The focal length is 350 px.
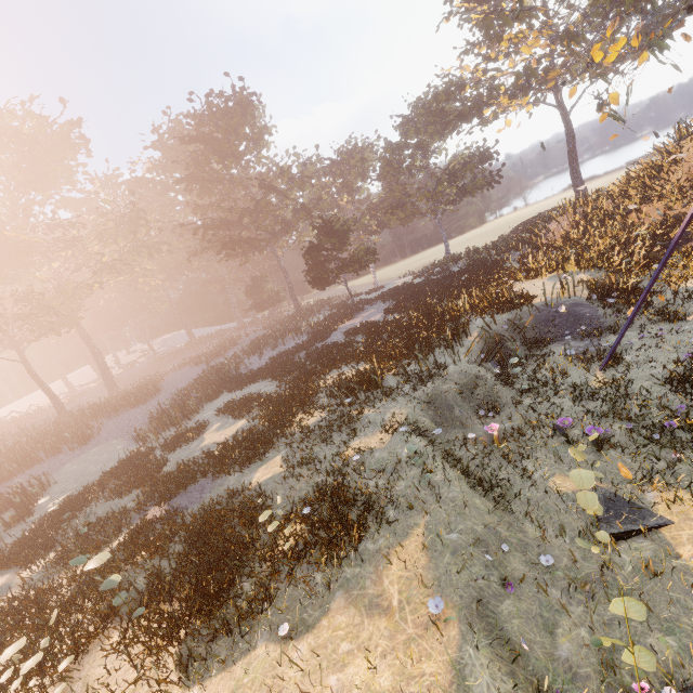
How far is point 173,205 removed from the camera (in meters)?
58.3

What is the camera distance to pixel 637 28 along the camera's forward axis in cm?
1306

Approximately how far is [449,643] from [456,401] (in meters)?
7.54

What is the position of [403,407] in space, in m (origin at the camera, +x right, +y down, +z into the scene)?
(1.95, 2.10, 11.89)

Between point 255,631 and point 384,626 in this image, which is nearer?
point 384,626

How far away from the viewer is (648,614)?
509cm

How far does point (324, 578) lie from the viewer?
256 inches

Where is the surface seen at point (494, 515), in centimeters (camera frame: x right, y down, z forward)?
(295, 338, 692)

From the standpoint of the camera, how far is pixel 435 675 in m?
4.56

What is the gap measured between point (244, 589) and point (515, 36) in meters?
43.2

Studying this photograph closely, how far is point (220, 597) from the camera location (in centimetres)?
735

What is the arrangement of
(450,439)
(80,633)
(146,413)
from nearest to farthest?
(80,633) → (450,439) → (146,413)

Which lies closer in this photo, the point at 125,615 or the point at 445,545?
the point at 445,545

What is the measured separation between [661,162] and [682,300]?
511 inches

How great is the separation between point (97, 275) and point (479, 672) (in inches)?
2129

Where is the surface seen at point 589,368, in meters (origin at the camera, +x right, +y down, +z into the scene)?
(8.04, 0.73, 11.45)

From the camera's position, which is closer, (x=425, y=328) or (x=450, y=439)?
(x=450, y=439)

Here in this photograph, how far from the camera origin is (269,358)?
28.4 m

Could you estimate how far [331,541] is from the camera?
7375mm

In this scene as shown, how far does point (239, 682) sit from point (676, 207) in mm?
26732

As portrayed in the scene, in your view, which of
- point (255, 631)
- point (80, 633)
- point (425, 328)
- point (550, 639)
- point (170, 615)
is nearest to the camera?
point (550, 639)

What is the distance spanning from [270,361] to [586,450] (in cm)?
2384

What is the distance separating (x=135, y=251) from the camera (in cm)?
4528
